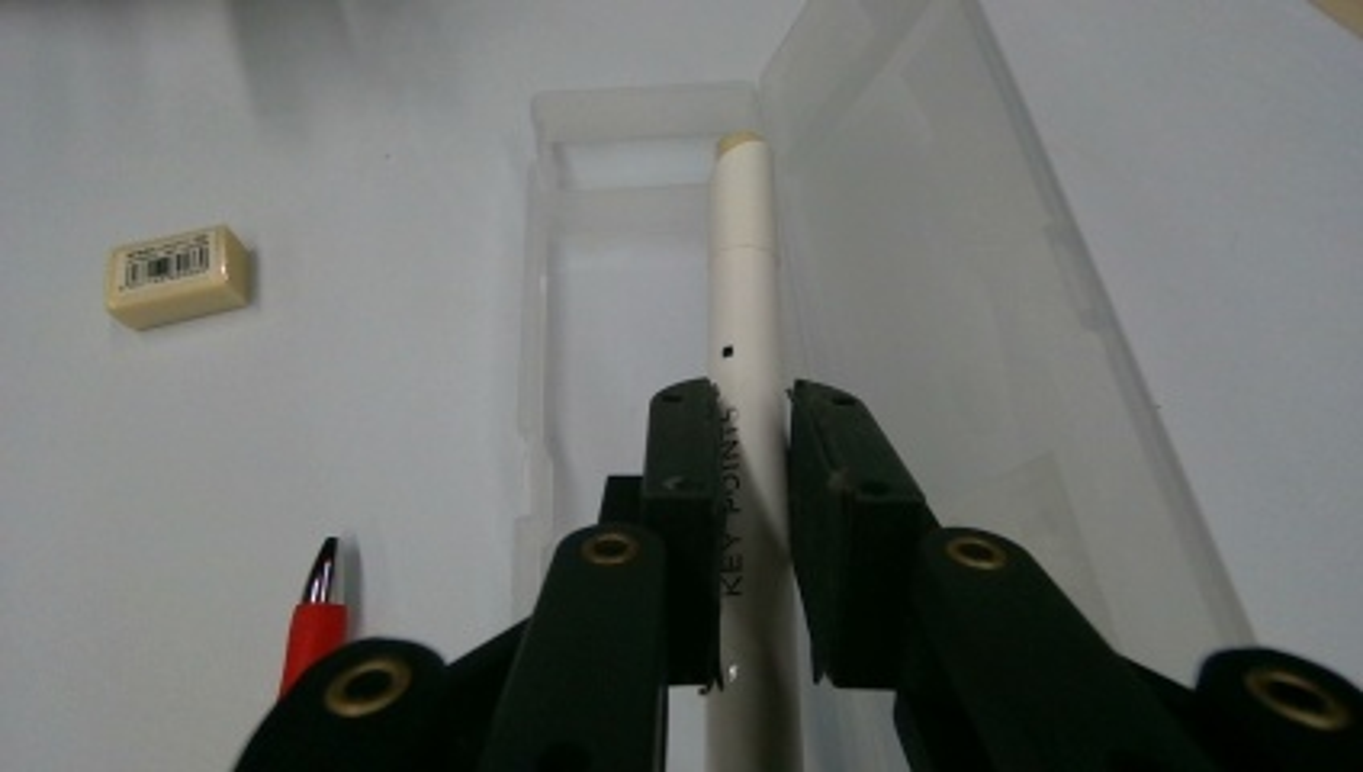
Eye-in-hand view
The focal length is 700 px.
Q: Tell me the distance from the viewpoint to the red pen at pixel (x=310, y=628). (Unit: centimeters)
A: 15.5 centimeters
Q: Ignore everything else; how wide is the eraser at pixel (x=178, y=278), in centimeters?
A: 2.6 centimeters
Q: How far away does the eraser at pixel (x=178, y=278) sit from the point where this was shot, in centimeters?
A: 19.7 centimeters
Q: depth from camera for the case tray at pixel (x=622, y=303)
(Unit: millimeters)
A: 207 millimeters
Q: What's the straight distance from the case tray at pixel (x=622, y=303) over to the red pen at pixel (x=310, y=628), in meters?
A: 0.115 meters
